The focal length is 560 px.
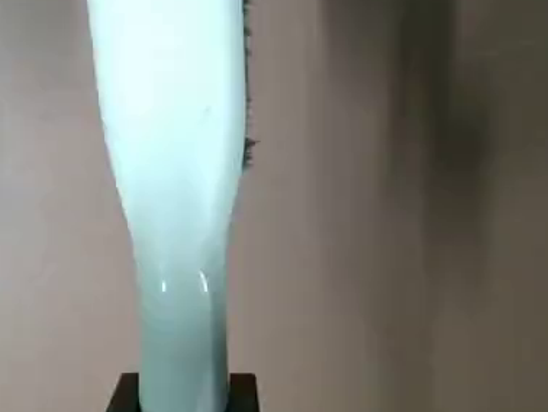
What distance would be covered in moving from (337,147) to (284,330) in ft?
0.368

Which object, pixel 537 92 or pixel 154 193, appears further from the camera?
pixel 537 92

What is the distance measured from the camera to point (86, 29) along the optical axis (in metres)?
0.281

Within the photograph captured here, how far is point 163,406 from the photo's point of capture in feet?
0.425

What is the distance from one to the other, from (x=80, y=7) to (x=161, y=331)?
21.1 centimetres

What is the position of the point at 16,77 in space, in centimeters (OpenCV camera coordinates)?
(-13.7, -6.8, 28.5)

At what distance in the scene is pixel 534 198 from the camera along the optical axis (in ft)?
1.061

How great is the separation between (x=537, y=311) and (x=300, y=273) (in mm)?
142

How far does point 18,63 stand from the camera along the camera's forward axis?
0.929ft

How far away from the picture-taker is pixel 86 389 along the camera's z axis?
13.38 inches

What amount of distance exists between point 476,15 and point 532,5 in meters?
0.028

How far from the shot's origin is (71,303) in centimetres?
32.4

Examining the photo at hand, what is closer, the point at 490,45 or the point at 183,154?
the point at 183,154

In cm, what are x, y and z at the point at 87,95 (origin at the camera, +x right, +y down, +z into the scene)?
(-9.9, -5.9, 29.0)

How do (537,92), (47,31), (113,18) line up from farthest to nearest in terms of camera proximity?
1. (537,92)
2. (47,31)
3. (113,18)

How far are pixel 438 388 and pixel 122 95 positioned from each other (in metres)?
0.299

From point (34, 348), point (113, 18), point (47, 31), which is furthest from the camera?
point (34, 348)

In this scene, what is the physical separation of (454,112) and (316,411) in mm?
195

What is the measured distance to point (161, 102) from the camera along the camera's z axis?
0.123m

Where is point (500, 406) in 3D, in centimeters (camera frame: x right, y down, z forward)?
(13.9, 12.4, 36.1)

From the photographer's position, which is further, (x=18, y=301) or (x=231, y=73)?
(x=18, y=301)

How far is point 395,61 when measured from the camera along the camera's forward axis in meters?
0.297

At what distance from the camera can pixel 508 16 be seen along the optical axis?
294mm
